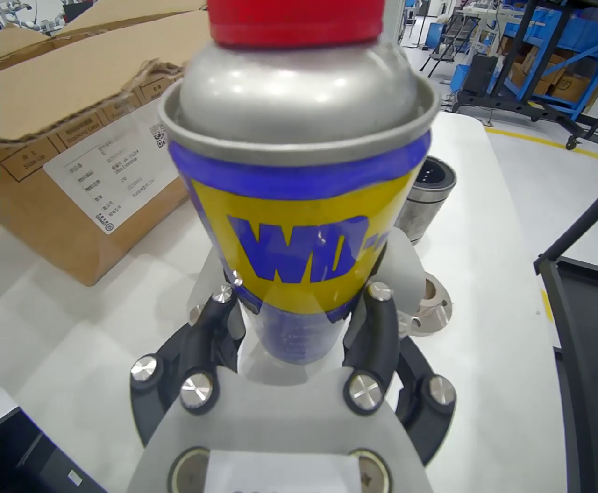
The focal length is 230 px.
The camera sees point x=104, y=195 at a depth of 18.2 centimetres.
The estimated depth of the red cap at x=296, y=20 from the camera is 3.5 centimetres.
Seen from the camera, the round metal flange at x=432, y=304 lies at a depth of 15.0 centimetres.
